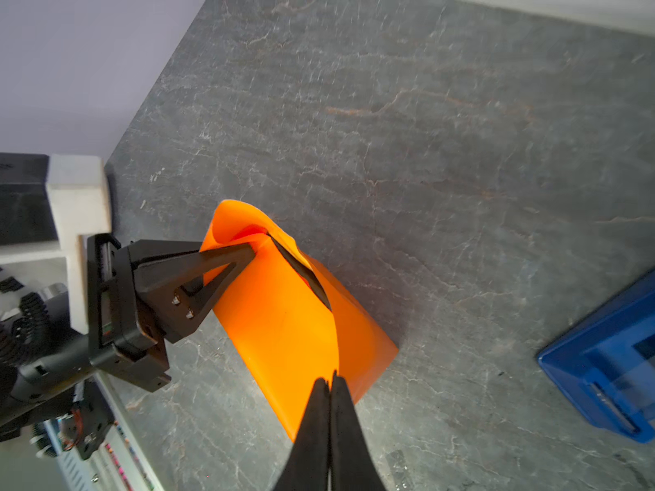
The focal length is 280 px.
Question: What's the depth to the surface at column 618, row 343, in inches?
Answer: 7.9 in

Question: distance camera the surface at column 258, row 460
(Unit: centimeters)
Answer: 33.0 cm

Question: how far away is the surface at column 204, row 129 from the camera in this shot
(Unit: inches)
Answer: 18.7 in

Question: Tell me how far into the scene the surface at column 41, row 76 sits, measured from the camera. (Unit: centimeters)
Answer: 45.7 cm

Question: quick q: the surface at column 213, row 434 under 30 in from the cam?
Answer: yes

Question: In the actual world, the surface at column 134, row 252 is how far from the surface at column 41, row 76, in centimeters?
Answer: 51.6 cm

